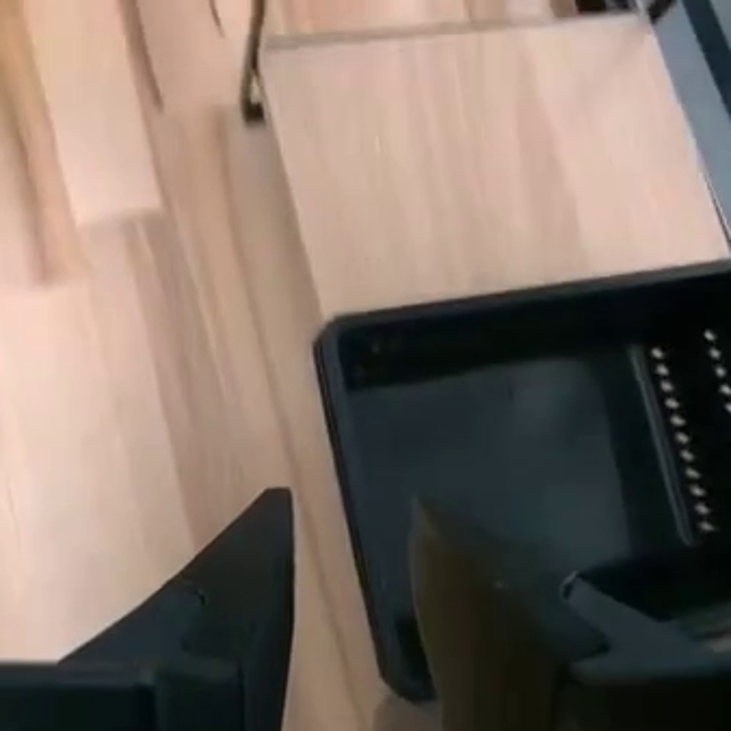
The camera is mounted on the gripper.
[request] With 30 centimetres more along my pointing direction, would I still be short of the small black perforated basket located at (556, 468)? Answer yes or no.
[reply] no
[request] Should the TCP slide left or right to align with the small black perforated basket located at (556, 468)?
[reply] right
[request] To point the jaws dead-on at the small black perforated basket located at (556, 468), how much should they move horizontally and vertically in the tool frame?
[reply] 10.1 centimetres right; 8.3 centimetres down
